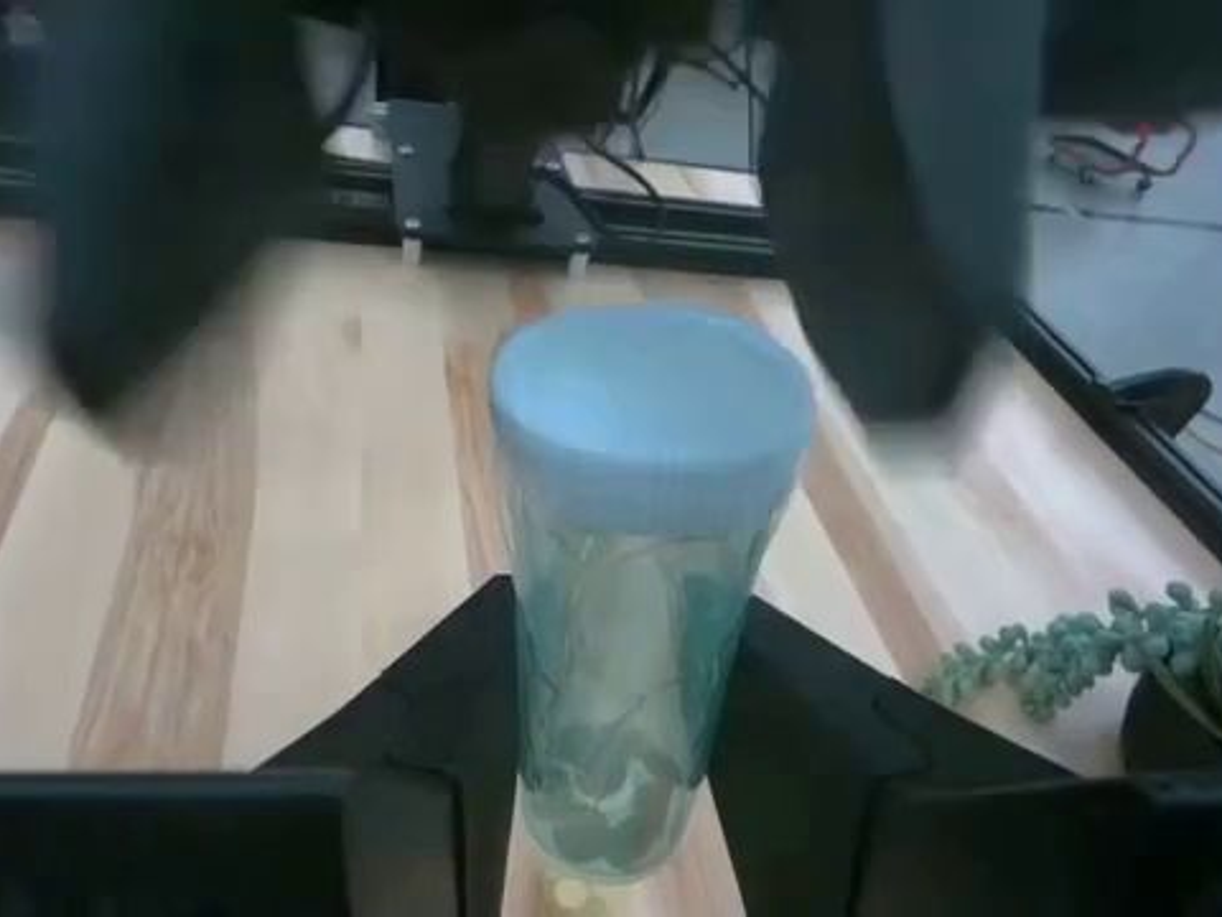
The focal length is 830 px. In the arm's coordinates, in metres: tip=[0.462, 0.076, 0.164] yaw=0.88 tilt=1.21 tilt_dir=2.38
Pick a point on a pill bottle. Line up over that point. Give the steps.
Pill bottle: pixel (645, 612)
Going straight down, the gripper lands at: (606, 602)
Gap right in the picture ≈ -0.004 m
Gap up in the picture ≈ -0.020 m
Picture right, in the arm's axes = (cos(yaw), sin(yaw)) = (cos(0.88), sin(0.88)) = (0.637, 0.771)
Picture up, in the arm's axes = (-sin(yaw), cos(yaw)) = (-0.771, 0.637)
Move = gap right · picture right + gap up · picture up = -0.004 · (0.637, 0.771) + (-0.020) · (-0.771, 0.637) = (0.013, -0.016) m
New position = tip + move = (0.462, 0.076) + (0.013, -0.016) = (0.475, 0.060) m
Distance to move = √(0.013² + (-0.016)²) = 0.021 m
Lined up before the move (within 0.02 m)? 0.021 ≥ 0.02, so no
